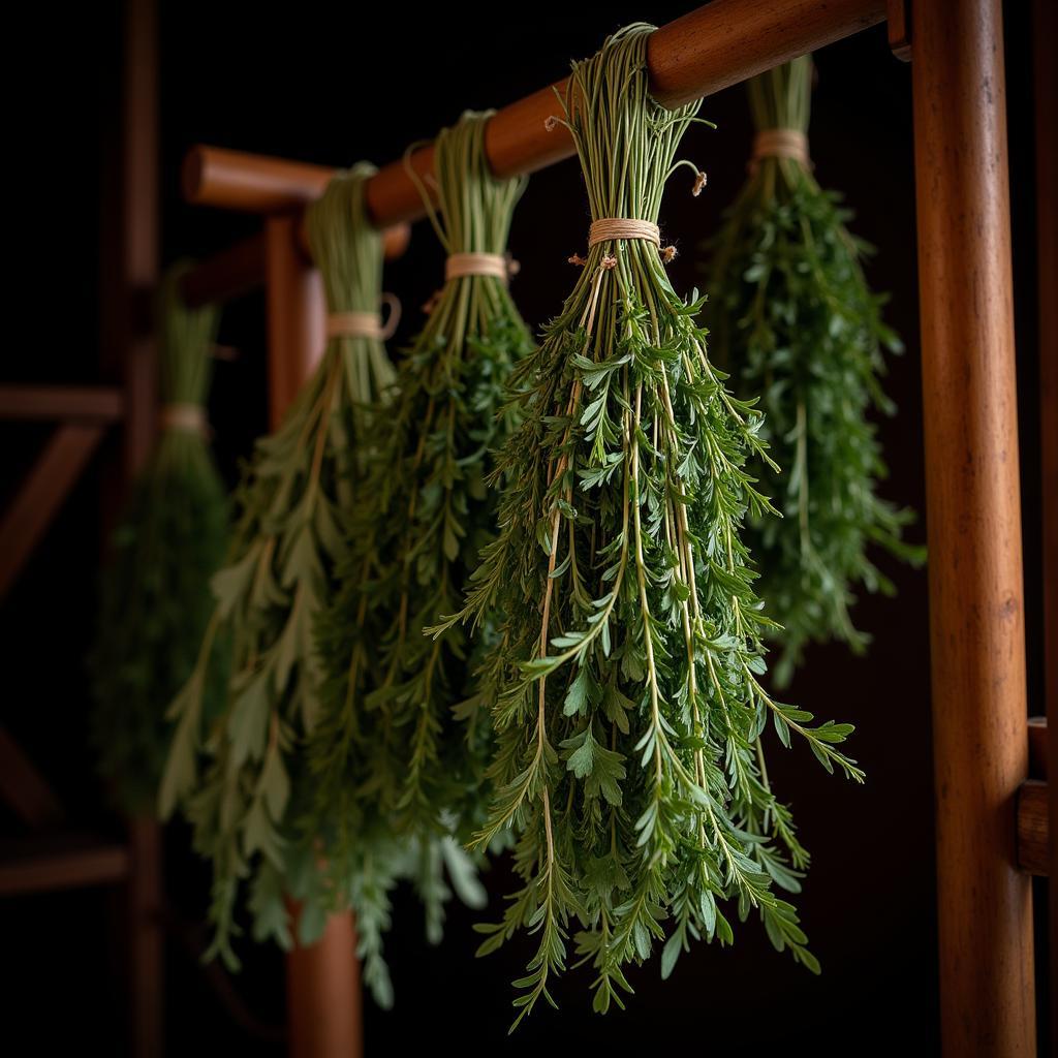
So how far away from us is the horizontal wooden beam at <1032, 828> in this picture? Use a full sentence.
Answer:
The z-distance from the camera to the horizontal wooden beam at <1032, 828> is 69.7 cm.
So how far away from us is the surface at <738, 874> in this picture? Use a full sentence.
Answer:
The z-distance from the camera to the surface at <738, 874> is 70.1 cm.
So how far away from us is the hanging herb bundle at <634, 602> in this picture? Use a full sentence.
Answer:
The z-distance from the camera to the hanging herb bundle at <634, 602> is 71.4 cm.
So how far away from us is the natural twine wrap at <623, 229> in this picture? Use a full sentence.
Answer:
The z-distance from the camera to the natural twine wrap at <623, 229> is 76.1 cm.
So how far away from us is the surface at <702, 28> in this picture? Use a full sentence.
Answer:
The z-distance from the camera to the surface at <702, 28> is 76.0 cm.
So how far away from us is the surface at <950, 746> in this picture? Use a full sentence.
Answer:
The z-distance from the camera to the surface at <950, 746> is 71.2 cm.
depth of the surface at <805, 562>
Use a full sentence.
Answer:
The z-distance from the camera to the surface at <805, 562> is 97.2 cm.
